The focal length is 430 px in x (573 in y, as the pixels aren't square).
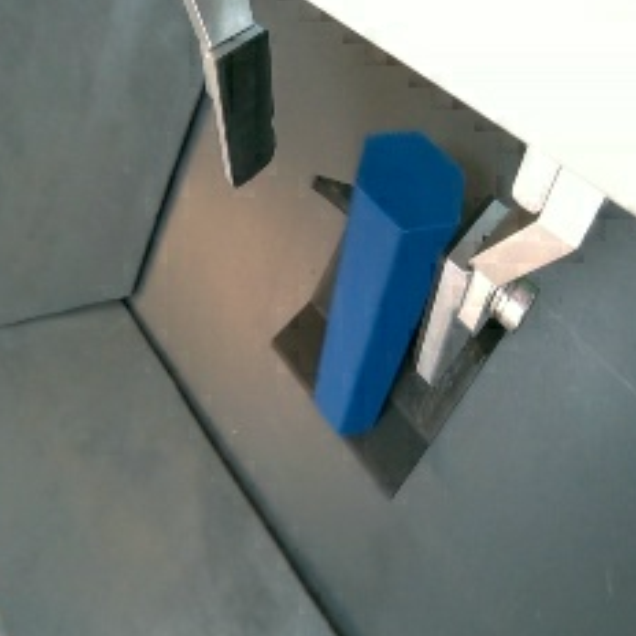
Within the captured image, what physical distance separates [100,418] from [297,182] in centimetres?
25.5

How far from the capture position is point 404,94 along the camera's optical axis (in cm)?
29.3

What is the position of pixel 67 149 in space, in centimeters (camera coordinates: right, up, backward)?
(-22.6, 11.4, -38.1)

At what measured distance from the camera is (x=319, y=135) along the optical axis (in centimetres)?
32.7

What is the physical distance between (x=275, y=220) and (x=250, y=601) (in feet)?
0.782

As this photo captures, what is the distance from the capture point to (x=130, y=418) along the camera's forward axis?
16.01 inches

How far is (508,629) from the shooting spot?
284 millimetres

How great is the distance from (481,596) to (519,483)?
6.9 cm

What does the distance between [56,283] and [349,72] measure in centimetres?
33.1

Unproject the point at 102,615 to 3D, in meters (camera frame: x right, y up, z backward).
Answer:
(-0.178, -0.185, -0.346)

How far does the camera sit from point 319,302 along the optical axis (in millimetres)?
331

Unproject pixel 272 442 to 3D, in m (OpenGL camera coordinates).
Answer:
(-0.040, -0.082, -0.373)

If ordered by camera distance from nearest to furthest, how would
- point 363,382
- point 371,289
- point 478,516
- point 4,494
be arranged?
point 371,289, point 363,382, point 478,516, point 4,494

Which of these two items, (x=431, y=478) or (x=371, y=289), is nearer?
(x=371, y=289)

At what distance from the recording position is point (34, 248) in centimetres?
41.4

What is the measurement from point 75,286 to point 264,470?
243 millimetres

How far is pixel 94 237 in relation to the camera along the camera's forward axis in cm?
41.5

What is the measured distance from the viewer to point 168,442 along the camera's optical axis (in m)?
0.399

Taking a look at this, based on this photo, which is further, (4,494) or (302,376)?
(4,494)

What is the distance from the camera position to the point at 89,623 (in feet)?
1.127

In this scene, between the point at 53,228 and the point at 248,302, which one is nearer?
the point at 248,302

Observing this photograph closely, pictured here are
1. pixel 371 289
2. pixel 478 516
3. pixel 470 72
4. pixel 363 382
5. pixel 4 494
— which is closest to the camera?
pixel 470 72

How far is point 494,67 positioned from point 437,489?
0.270 metres
